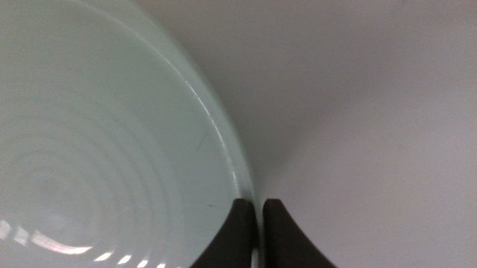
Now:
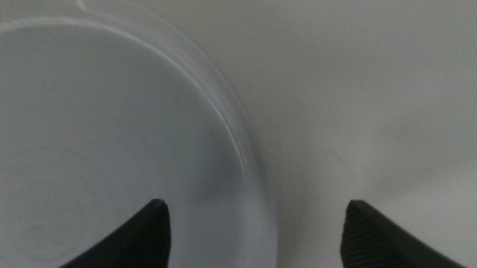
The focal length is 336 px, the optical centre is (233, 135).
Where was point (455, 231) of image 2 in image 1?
out of view
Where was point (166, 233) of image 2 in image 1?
on the gripper
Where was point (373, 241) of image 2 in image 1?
on the gripper
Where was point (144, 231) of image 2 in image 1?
on the gripper
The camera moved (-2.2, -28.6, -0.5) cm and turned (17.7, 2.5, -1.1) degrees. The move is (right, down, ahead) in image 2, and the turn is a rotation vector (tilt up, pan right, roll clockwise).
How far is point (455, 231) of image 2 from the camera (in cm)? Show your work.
In image 1: out of view, so can't triangulate
Estimated depth ≈ 12.9 cm
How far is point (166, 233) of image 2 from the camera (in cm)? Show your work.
In image 1: it moves with the camera, so can't triangulate
Estimated depth ≈ 11.5 cm
